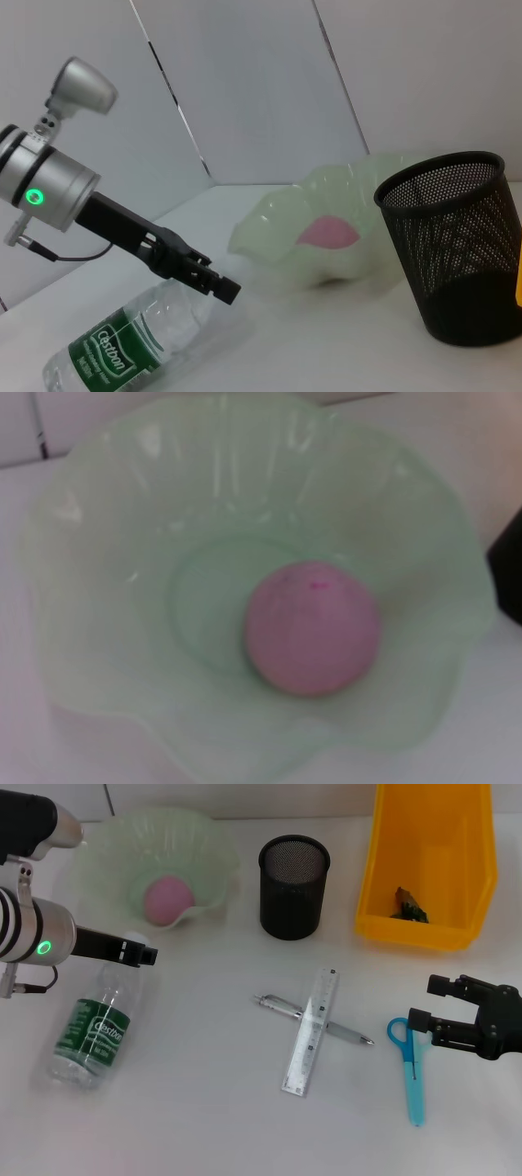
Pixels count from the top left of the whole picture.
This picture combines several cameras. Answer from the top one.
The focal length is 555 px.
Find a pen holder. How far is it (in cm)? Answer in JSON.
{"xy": [456, 245], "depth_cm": 34.4}
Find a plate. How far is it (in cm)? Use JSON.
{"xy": [258, 237], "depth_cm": 58.8}
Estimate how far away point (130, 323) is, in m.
0.446
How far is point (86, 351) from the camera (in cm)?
45.1
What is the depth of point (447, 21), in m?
0.527
